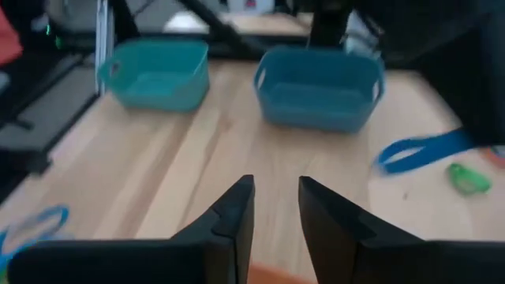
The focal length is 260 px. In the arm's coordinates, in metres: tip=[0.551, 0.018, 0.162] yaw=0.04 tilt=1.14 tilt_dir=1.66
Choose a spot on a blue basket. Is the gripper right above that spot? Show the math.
Blue basket: pixel (314, 83)
Going straight down, the gripper lands at: (282, 267)
Offset right in the picture: about 0.069 m
Offset up in the picture: about 0.275 m
Picture right, in the arm's axes = (cos(yaw), sin(yaw)) = (cos(0.04), sin(0.04)) = (0.999, 0.040)
Picture up, in the arm's axes = (-sin(yaw), cos(yaw)) = (-0.040, 0.999)
Move = offset right * picture right + offset up * picture up = 0.069 * (0.999, 0.040) + 0.275 * (-0.040, 0.999) = (0.058, 0.277) m
New position = tip + move = (0.551, 0.018) + (0.058, 0.277) = (0.609, 0.295) m
Length of the move = sqrt(0.058^2 + 0.277^2) = 0.283 m
Lined up (within 0.02 m)? 0.283 >= 0.02, so no
